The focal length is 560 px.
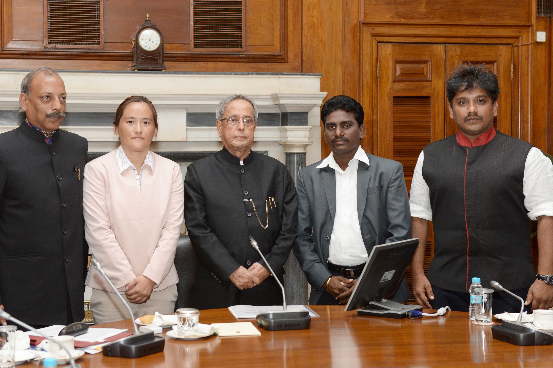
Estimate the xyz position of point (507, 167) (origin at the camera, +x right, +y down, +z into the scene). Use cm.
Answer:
(104, -7, 257)

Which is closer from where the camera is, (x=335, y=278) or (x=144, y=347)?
(x=144, y=347)

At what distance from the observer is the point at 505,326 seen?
1937mm

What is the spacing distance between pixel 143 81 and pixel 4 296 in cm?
185

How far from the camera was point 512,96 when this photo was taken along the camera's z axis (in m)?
4.52

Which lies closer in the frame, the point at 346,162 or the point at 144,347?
the point at 144,347

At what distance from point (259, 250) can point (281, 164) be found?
0.75 metres

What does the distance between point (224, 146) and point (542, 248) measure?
61.7 inches

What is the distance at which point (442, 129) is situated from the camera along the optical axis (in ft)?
14.6

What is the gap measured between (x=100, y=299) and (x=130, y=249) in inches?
10.2

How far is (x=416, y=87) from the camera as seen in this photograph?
174 inches

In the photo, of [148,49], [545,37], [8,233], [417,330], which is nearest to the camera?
[417,330]

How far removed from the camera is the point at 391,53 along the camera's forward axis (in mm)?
4376

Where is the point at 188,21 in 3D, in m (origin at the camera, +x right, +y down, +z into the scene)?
(-0.65, -1.20, 4.13)

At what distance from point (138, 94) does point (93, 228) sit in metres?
1.53

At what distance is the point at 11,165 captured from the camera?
93.9 inches

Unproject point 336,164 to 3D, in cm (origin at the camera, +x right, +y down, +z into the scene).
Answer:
(31, -10, 288)

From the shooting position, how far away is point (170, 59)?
4084 millimetres

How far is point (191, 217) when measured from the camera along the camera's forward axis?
2.68 metres

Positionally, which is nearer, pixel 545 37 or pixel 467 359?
pixel 467 359

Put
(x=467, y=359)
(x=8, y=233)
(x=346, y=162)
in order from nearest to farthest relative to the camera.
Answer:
(x=467, y=359)
(x=8, y=233)
(x=346, y=162)

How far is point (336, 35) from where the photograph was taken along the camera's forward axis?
14.0ft

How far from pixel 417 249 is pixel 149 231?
1.27 m
